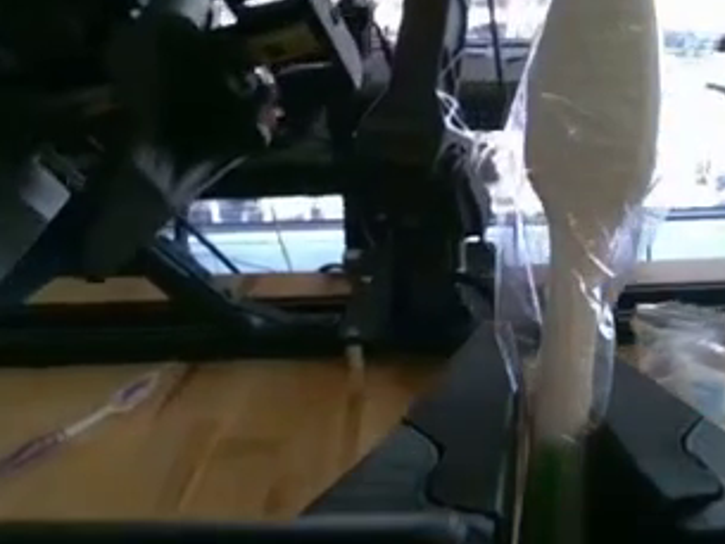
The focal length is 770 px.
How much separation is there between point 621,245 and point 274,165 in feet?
3.00

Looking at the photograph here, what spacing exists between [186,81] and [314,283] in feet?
1.46

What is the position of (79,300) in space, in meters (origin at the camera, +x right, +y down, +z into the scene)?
(-0.235, 0.022, 0.688)

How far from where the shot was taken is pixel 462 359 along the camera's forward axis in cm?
9.1

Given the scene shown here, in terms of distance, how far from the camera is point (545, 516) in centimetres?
7.5

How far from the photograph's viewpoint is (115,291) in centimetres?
70.6

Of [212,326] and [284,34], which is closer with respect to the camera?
[284,34]

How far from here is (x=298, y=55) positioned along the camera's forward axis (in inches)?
10.49

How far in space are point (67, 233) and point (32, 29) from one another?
0.07 m

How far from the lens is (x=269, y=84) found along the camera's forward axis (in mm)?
279

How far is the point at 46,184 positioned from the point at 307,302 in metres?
0.35

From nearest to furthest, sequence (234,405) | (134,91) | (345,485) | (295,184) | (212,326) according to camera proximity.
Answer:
(345,485) → (134,91) → (234,405) → (212,326) → (295,184)

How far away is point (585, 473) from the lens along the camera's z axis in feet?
0.26

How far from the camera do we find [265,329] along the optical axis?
575 millimetres

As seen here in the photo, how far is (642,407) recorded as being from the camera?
74 millimetres

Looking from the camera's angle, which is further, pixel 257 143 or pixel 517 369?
pixel 257 143

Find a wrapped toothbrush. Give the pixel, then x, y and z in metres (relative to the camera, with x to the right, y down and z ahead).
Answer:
(588, 146), at (0.025, -0.014, 0.083)

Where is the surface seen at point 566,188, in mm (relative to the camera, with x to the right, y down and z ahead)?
(23, -9, 83)
